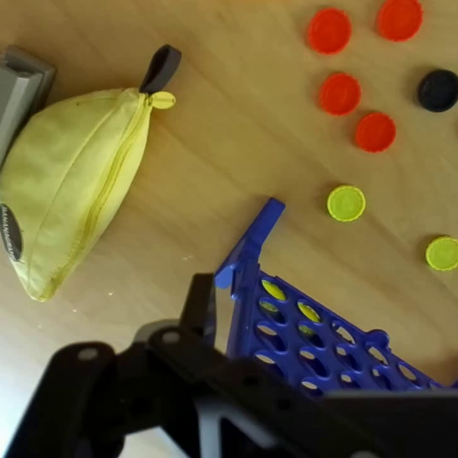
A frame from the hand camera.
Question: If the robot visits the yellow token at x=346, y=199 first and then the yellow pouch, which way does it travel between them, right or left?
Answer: left

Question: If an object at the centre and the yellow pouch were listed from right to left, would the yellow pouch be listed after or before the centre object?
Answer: after

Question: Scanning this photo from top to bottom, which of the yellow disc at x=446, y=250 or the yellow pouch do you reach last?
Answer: the yellow disc

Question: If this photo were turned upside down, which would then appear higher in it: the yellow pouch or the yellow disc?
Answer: the yellow disc

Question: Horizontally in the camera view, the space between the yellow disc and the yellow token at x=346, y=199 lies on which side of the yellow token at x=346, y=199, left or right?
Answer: right

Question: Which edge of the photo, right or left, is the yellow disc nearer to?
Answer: right

